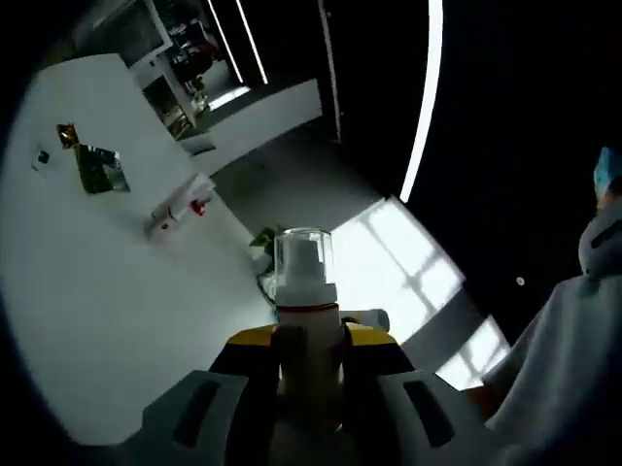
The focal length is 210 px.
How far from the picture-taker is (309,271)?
0.336ft

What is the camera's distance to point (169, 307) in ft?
0.97

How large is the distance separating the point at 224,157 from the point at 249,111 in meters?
0.78

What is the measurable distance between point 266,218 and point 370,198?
61.98 inches

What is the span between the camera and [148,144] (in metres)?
0.49

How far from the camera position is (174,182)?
62.4cm

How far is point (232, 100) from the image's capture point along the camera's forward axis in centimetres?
246.2

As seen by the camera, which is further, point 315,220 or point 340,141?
point 340,141

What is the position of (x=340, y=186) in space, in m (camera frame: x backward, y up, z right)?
(-3.117, 0.707, 0.397)

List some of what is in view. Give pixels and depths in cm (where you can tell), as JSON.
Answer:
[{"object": "pump bottle", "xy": [304, 277], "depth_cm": 10.2}, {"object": "white table", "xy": [107, 291]}]

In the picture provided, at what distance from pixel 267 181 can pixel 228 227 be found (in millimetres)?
2282

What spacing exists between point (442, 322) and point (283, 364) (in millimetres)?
2820

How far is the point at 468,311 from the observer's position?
2.08 meters

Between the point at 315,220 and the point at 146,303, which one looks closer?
the point at 146,303

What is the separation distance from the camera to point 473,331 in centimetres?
193.5

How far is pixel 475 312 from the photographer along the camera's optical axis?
204.9 cm

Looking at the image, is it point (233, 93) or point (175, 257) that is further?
point (233, 93)

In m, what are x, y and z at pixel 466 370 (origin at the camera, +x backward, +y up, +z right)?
(-1.705, -1.832, 2.009)
